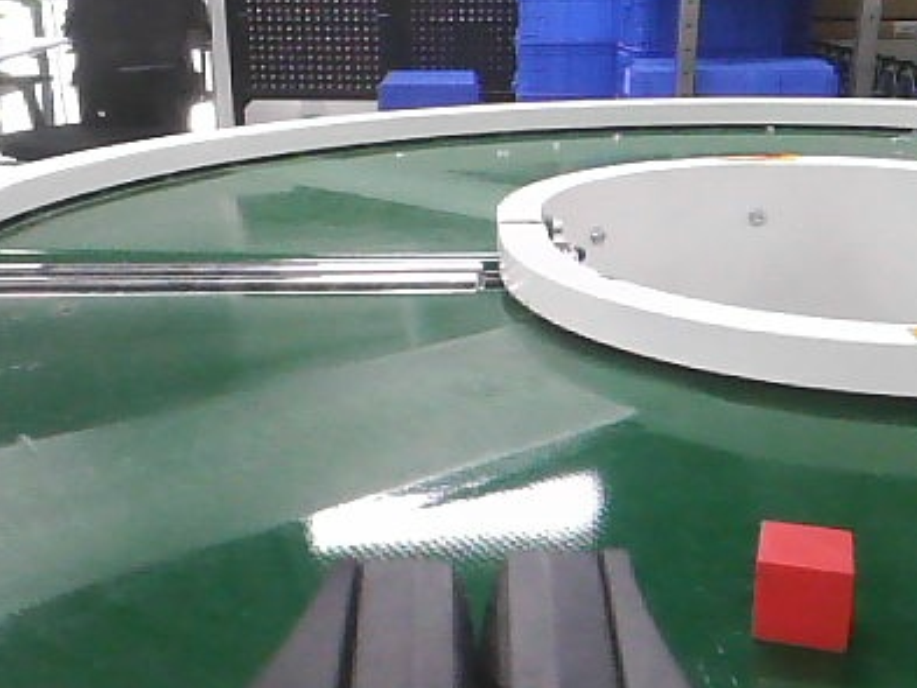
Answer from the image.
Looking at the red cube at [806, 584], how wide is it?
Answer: around 3.7 cm
